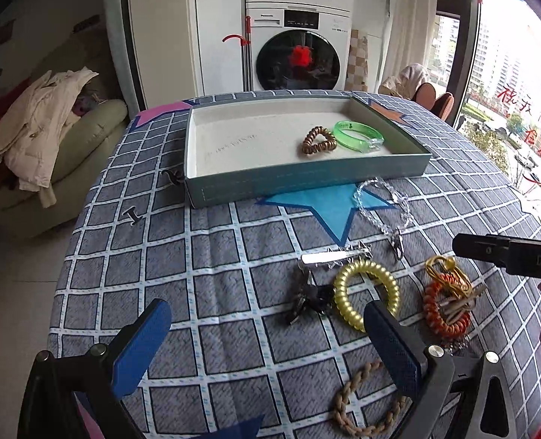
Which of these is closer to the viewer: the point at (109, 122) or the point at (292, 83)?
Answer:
the point at (109, 122)
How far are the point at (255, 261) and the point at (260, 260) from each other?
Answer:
around 0.3 cm
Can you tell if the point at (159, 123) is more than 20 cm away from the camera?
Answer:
yes
